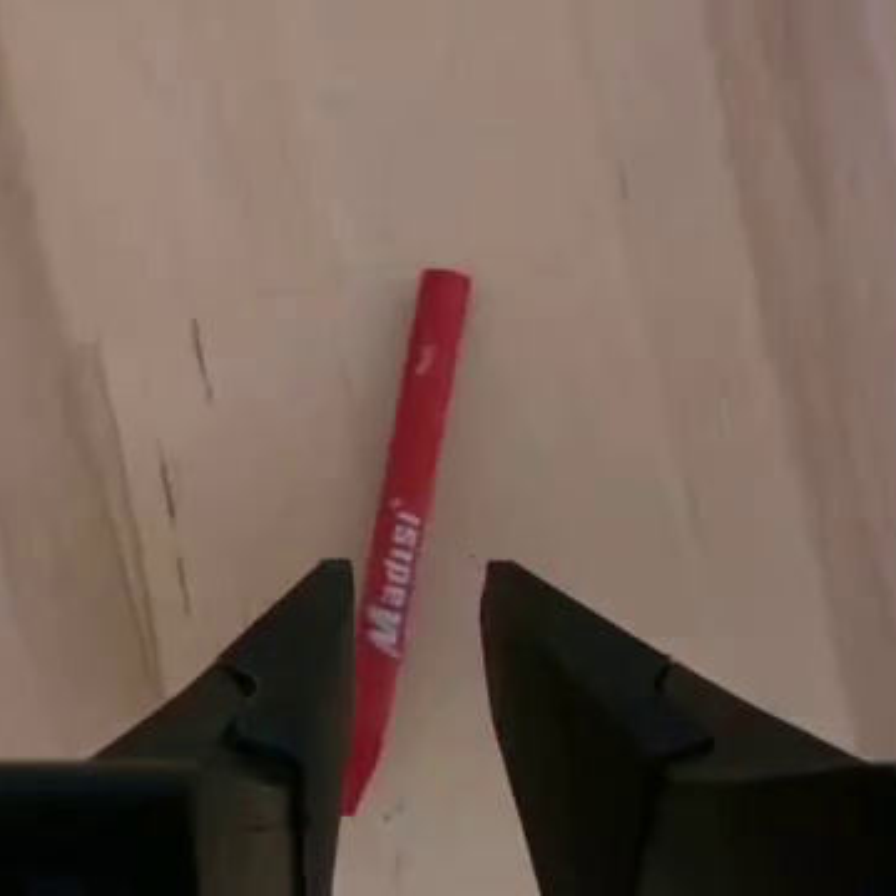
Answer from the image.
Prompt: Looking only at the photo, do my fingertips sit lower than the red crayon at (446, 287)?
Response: yes

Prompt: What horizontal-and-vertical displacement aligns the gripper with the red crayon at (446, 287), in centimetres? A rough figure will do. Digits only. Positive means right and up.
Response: (+0, +4)

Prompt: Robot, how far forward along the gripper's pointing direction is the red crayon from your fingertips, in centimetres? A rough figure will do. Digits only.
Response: 3

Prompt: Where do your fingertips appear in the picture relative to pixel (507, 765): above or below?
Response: above

